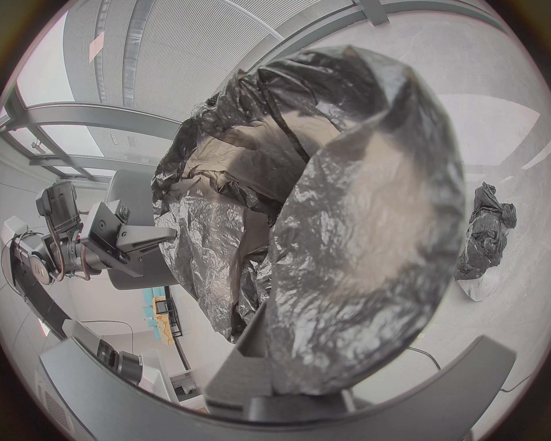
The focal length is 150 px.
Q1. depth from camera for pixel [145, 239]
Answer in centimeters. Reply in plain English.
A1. Close to 13.0 centimeters.

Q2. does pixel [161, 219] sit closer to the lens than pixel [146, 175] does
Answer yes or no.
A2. Yes.

